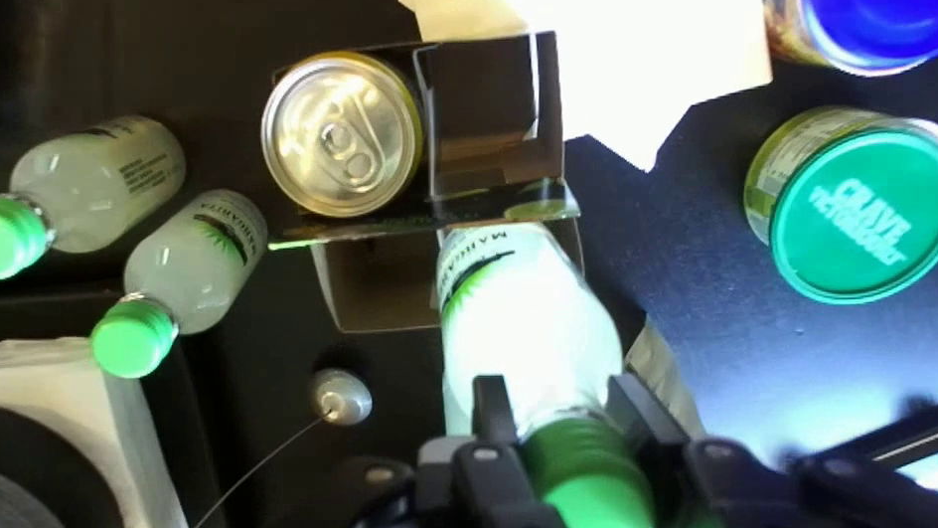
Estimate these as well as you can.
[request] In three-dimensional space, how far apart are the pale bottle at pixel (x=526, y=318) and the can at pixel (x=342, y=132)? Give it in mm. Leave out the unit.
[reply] 112
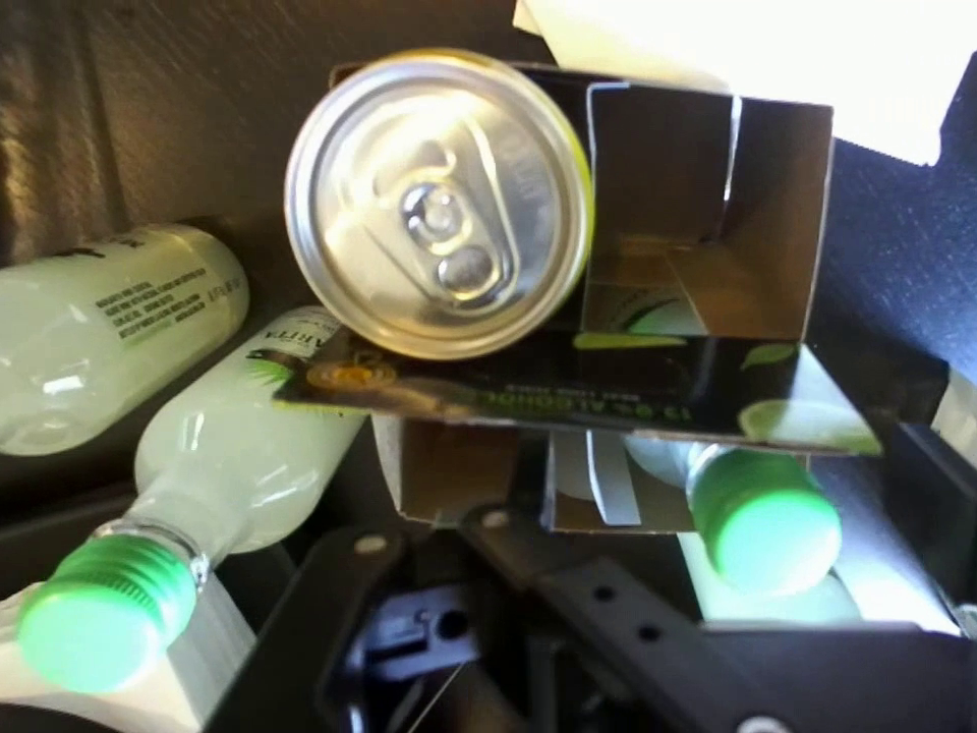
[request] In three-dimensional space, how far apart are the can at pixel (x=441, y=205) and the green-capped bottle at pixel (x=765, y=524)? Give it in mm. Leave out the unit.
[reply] 85
